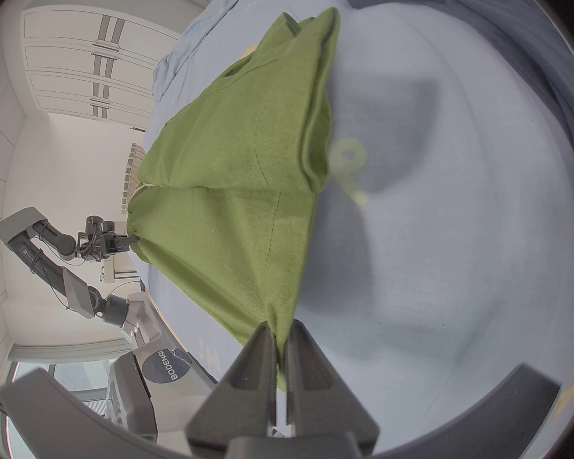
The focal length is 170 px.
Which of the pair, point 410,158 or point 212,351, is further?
point 212,351

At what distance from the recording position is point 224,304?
0.133 metres

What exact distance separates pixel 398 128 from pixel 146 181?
0.357 m

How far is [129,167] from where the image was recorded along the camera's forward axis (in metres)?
0.420

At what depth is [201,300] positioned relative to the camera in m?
0.148

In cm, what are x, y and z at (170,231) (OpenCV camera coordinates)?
(-15.0, 0.2, 19.7)

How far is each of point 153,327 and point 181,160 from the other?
1.162 feet

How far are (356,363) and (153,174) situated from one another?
326mm

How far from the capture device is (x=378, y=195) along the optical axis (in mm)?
82

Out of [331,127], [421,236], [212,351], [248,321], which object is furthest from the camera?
[212,351]

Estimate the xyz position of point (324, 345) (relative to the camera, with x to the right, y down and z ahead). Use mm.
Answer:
(24, 70, 93)

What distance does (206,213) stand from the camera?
0.152 metres

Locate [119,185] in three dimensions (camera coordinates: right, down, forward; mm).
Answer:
(-2818, -759, 2146)

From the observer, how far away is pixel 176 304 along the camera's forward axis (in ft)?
0.785

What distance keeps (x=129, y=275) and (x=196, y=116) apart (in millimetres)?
3615

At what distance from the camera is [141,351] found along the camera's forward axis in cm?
18.9

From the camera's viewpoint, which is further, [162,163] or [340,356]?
[162,163]

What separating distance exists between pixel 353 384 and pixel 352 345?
0.028 meters

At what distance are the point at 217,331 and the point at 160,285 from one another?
236 mm

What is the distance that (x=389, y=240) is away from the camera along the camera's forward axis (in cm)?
7.8

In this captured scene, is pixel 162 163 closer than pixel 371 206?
No

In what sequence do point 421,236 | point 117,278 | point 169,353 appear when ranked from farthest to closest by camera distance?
point 117,278 → point 169,353 → point 421,236

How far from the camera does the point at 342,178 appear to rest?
0.094m
